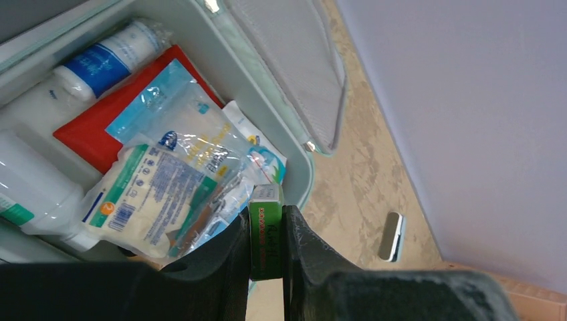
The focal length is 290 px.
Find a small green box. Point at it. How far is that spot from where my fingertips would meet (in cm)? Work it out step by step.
Where the fingertips would meet: pixel (272, 212), depth ≈ 14.8 cm
Small green box: pixel (266, 198), depth ≈ 12.6 cm
Forward = object depth - fingertip depth = 12.6 - 14.8 = -2.2 cm
Right of the fingertips ≈ -0.2 cm
Down from the fingertips ≈ -0.9 cm
Straight-line distance = √(forward² + right² + down²) = √((-2.2)² + (-0.2)² + (-0.9)²) = 2.4 cm
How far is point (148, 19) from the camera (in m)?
0.259
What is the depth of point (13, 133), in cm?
19.8
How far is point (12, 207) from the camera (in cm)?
18.7
